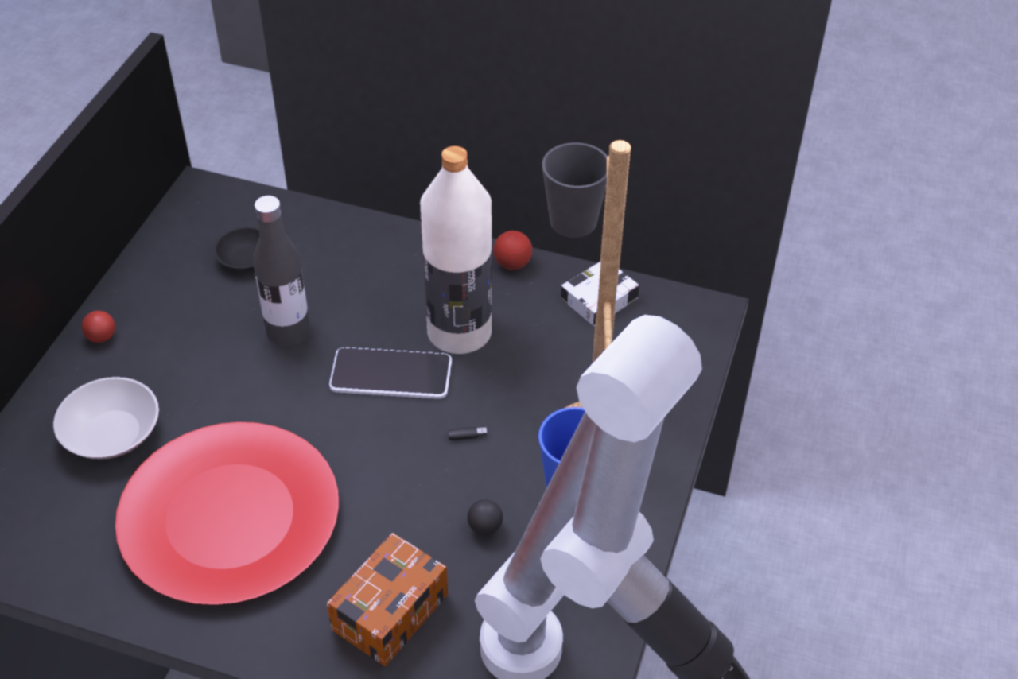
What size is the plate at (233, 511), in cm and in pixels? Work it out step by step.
Actual size ~ 26.4 cm
Endpoints: (117, 539), (336, 487)
Size in the image = sqrt((336 - 117)**2 + (539 - 487)**2) = 225 px
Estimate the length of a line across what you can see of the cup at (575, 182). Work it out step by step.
Actual size ~ 11.2 cm
Endpoints: (575, 143), (575, 237)
Size in the image = 237 - 143 = 94 px
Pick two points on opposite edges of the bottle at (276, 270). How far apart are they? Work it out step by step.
Actual size ~ 5.9 cm
Endpoints: (255, 274), (301, 267)
Size in the image = sqrt((301 - 255)**2 + (274 - 267)**2) = 47 px
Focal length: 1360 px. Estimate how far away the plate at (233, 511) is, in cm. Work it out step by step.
Distance = focal length * actual size / size in the image = 1360 * 26.4 / 225 = 159.6 cm
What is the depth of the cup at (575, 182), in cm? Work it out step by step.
Distance = focal length * actual size / size in the image = 1360 * 11.2 / 94 = 162.0 cm
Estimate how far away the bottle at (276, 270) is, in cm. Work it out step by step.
Distance = focal length * actual size / size in the image = 1360 * 5.9 / 47 = 170.7 cm
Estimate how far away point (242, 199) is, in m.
2.037
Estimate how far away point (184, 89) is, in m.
3.661
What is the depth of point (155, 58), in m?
1.918
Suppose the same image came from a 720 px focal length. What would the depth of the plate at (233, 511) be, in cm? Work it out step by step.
Distance = focal length * actual size / size in the image = 720 * 26.4 / 225 = 84.5 cm
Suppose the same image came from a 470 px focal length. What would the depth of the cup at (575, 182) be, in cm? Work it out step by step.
Distance = focal length * actual size / size in the image = 470 * 11.2 / 94 = 56.0 cm
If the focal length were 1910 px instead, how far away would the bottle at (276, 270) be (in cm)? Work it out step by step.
Distance = focal length * actual size / size in the image = 1910 * 5.9 / 47 = 239.8 cm
